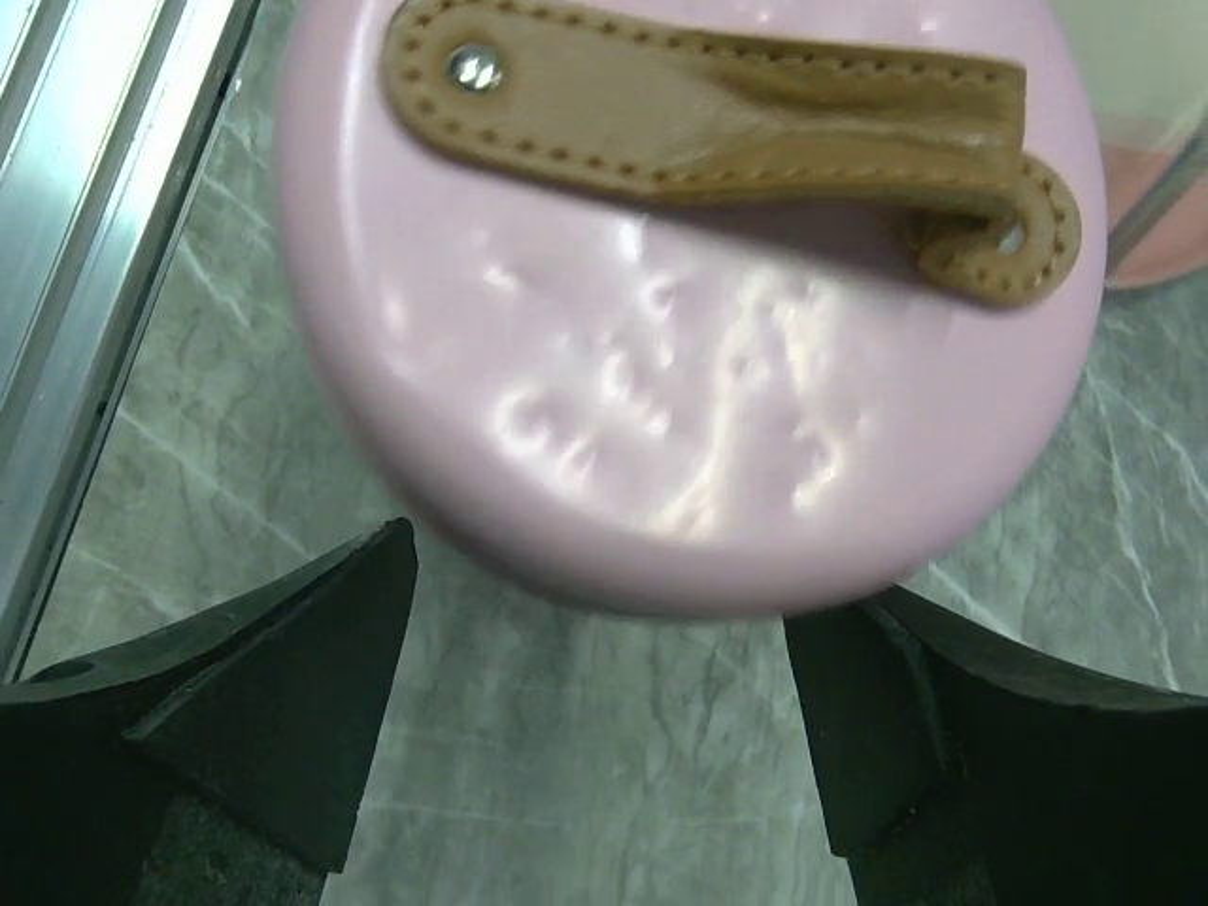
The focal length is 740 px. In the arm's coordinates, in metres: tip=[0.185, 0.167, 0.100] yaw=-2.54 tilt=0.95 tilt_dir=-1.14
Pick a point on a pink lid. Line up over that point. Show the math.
Pink lid: at (652, 410)
Where the gripper would land: (591, 541)
Offset right in the picture ~ -0.007 m (measured in the arm's xy plane; from this camera angle, the point appears right of the landing spot)
Offset up in the picture ~ 0.018 m
Picture right, in the arm's axes = (cos(yaw), sin(yaw)) = (cos(-2.54), sin(-2.54)) = (-0.824, -0.566)
Picture up, in the arm's axes = (-sin(yaw), cos(yaw)) = (0.566, -0.824)
Move = offset right * picture right + offset up * picture up = -0.007 * (-0.824, -0.566) + 0.018 * (0.566, -0.824) = (0.016, -0.011) m
New position = tip + move = (0.185, 0.167) + (0.016, -0.011) = (0.201, 0.156) m
Length of the move = sqrt(0.016**2 + (-0.011)**2) = 0.019 m
Lined up already (within 0.02 m)? 0.019 < 0.02, so yes
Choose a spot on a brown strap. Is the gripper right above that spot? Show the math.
Brown strap: at (614, 104)
Where the gripper would land: (591, 541)
Offset right in the picture ~ -0.011 m (measured in the arm's xy plane; from this camera angle, the point appears right of the landing spot)
Offset up in the picture ~ 0.049 m
Picture right, in the arm's axes = (cos(yaw), sin(yaw)) = (cos(-2.54), sin(-2.54)) = (-0.824, -0.566)
Picture up, in the arm's axes = (-sin(yaw), cos(yaw)) = (0.566, -0.824)
Move = offset right * picture right + offset up * picture up = -0.011 * (-0.824, -0.566) + 0.049 * (0.566, -0.824) = (0.037, -0.034) m
New position = tip + move = (0.185, 0.167) + (0.037, -0.034) = (0.222, 0.133) m
Length of the move = sqrt(0.037**2 + (-0.034)**2) = 0.050 m
Lined up (within 0.02 m)? 0.050 >= 0.02, so no
